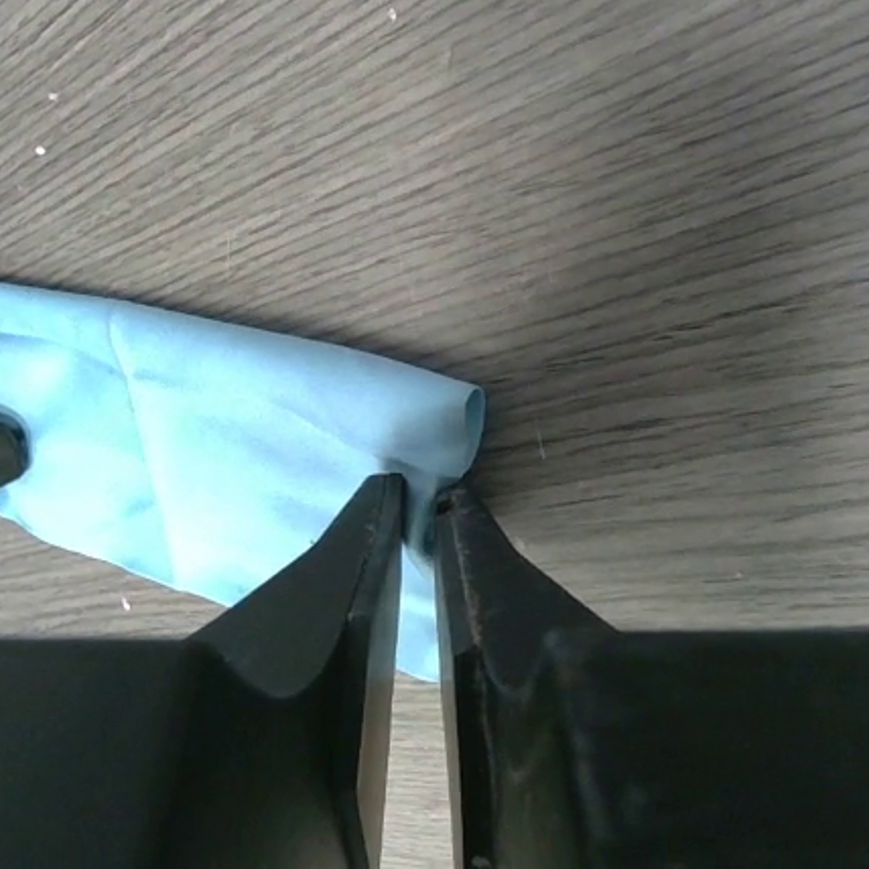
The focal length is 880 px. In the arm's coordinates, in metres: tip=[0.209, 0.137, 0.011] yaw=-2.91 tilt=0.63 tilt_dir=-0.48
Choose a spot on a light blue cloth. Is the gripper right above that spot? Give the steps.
Light blue cloth: at (210, 427)
Where the gripper would land: (412, 498)
Error right in the picture ≈ -0.041 m
Error up in the picture ≈ 0.004 m
Picture right, in the arm's axes = (cos(yaw), sin(yaw)) = (cos(-2.91), sin(-2.91)) = (-0.973, -0.230)
Picture up, in the arm's axes = (-sin(yaw), cos(yaw)) = (0.230, -0.973)
Move = error right × picture right + error up × picture up = -0.041 × (-0.973, -0.230) + 0.004 × (0.230, -0.973) = (0.041, 0.006) m
Target = tip + move = (0.209, 0.137) + (0.041, 0.006) = (0.250, 0.143) m
Distance to move = √(0.041² + 0.006²) = 0.041 m
Lined up (within 0.02 m)? 0.041 ≥ 0.02, so no
